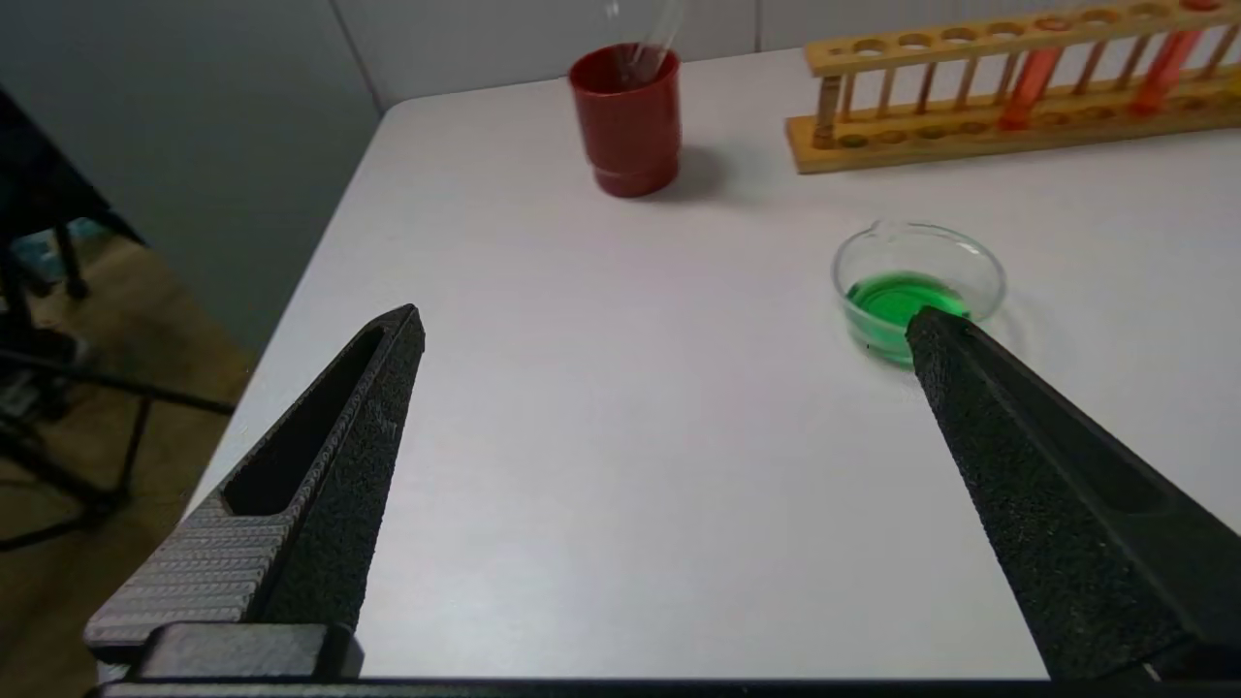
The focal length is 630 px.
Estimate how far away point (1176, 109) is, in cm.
45.2
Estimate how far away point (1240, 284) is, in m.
0.358
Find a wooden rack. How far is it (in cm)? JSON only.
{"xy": [1174, 100], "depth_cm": 45.7}
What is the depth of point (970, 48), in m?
0.406
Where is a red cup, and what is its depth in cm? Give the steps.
Position in the image: (626, 117)
Opposite edges: (578, 121), (678, 119)
Span in pixels = √((678 − 578)² + (121 − 119)²) = 100 px
True span ≈ 7.3 cm
Depth = focal length × true span / span in pixels = 630 × 7.3 / 100 = 46.0 cm
